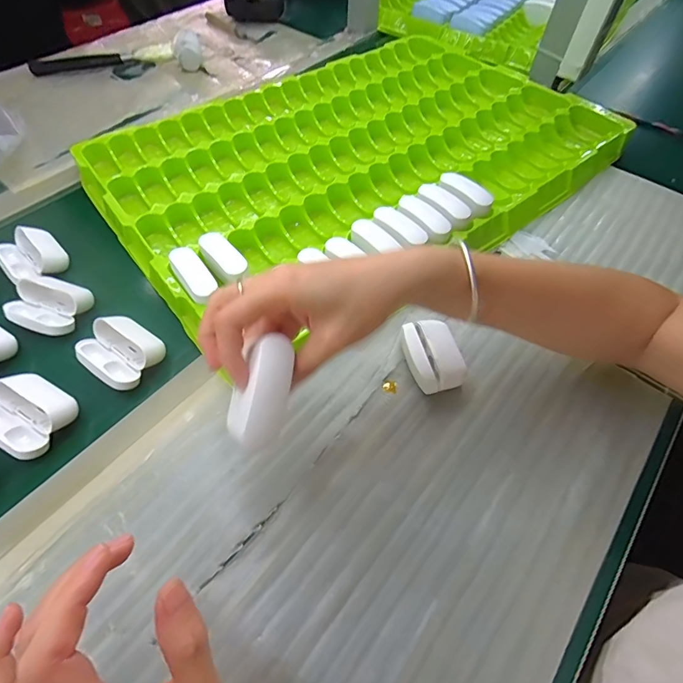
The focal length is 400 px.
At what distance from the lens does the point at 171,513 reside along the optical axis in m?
0.280

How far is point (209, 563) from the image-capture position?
26.2 centimetres

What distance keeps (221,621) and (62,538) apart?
12.6 centimetres

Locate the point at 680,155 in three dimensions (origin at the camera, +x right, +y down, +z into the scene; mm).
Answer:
(504, -276, 595)

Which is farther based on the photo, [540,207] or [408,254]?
[540,207]

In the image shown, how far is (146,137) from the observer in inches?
19.64

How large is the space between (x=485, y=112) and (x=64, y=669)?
2.151 ft

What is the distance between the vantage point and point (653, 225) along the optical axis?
454 mm

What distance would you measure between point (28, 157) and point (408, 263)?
0.541m

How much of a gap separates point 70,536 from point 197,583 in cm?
9.7

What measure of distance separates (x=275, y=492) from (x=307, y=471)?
27mm

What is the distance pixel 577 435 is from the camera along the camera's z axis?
1.037 ft

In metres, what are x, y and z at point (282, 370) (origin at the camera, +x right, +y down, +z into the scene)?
(-0.033, 0.016, 0.227)

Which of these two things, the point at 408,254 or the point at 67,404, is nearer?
the point at 408,254

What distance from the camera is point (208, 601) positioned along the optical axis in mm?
251

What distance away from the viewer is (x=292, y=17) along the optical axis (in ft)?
2.737

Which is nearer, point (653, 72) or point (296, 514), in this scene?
point (296, 514)

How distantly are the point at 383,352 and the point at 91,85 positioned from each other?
24.87 inches

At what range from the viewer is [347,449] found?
0.304 m

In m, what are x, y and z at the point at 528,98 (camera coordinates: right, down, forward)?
(0.267, -0.346, 0.571)

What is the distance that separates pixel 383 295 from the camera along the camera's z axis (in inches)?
9.16

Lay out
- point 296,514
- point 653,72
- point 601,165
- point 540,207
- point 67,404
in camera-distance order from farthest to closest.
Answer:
point 653,72
point 601,165
point 540,207
point 67,404
point 296,514

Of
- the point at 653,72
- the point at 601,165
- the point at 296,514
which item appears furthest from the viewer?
the point at 653,72
